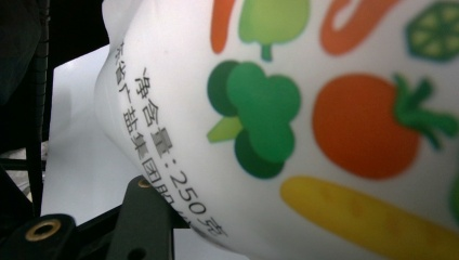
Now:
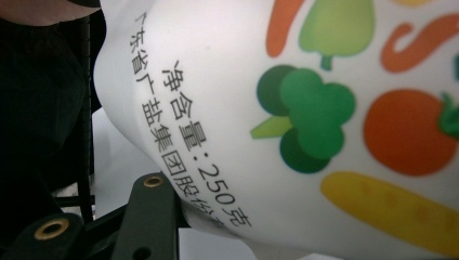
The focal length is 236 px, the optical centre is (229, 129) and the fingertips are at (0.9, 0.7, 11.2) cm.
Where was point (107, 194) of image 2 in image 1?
[61, 159]
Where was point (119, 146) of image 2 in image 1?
[81, 108]
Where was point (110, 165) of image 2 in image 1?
[69, 126]
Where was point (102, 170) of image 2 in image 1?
[58, 131]
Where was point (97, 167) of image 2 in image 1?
[53, 127]
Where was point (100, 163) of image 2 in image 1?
[56, 123]
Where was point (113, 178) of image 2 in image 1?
[70, 141]
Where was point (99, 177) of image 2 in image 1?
[53, 138]
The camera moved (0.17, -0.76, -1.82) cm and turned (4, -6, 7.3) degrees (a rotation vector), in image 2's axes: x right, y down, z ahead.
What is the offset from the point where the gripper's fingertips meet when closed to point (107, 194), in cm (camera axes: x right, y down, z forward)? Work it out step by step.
In image 1: (61, 159)
Lens distortion: small
Without the rotation = (61, 159) rotated by (-4, 6, -7.3) degrees = (100, 192)
Parallax in x = 100 - 107 = -7 px, too small to triangulate
Depth by eye ≈ 23.2 cm
Right of the camera = (x - centre x) * depth / focal length = (107 - 229) * 23.2 / 236 = -12.0 cm
Down from the camera = (y - centre y) * depth / focal length = (194 - 129) * 23.2 / 236 = 6.4 cm
From the fingertips = (right, down, depth) - fingertips = (-12.0, 6.4, 23.2) - (0.9, 0.7, 11.2) = (-12.9, 5.7, 12.0) cm
If I closed now, would that point be between the fingertips? no
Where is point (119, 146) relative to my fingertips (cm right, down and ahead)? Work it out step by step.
In image 1: (81, 108)
Lens distortion: small
Without the rotation = (81, 108) rotated by (-4, 6, -7.3) degrees = (113, 142)
Parallax in x = 113 - 119 = -6 px, too small to triangulate
Depth by eye ≈ 28.1 cm
Right of the camera = (x - centre x) * depth / focal length = (119 - 229) * 28.1 / 236 = -13.1 cm
Down from the camera = (y - centre y) * depth / focal length = (146 - 129) * 28.1 / 236 = 2.0 cm
From the fingertips = (right, down, depth) - fingertips = (-13.1, 2.0, 28.1) - (0.9, 0.7, 11.2) = (-14.0, 1.3, 16.9) cm
If I closed now, would that point be between the fingertips? no
